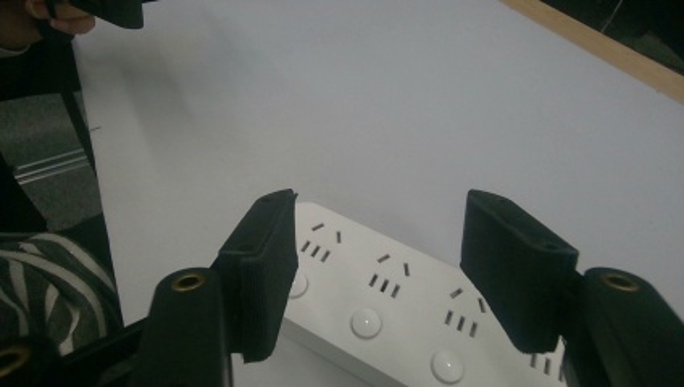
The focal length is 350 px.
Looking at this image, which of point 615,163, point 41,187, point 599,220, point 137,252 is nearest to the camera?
point 137,252

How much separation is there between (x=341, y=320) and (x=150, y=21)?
41.0 centimetres

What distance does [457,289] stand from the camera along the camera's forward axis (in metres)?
0.19

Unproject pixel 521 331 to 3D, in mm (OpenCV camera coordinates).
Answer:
(39, 30, 75)

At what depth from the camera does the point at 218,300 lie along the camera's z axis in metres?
0.06

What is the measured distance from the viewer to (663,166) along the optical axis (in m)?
0.30

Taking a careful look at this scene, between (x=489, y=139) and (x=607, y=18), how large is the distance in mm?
2106

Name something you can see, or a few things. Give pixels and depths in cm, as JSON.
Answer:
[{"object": "power strip", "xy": [379, 303], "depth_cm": 18.0}, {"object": "striped sleeve", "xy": [31, 273], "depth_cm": 26.9}]

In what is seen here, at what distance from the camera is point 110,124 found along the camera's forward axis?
295mm

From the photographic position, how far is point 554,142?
30.8cm

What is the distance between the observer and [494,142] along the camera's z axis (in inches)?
12.00

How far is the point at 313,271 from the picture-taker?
7.47 inches

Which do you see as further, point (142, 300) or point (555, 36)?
point (555, 36)

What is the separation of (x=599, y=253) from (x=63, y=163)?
1437 mm

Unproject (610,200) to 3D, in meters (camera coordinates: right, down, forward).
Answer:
(0.209, 0.006, 0.270)

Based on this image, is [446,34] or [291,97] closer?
[291,97]

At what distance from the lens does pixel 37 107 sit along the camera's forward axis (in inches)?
51.78

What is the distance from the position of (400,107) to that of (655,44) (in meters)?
2.38
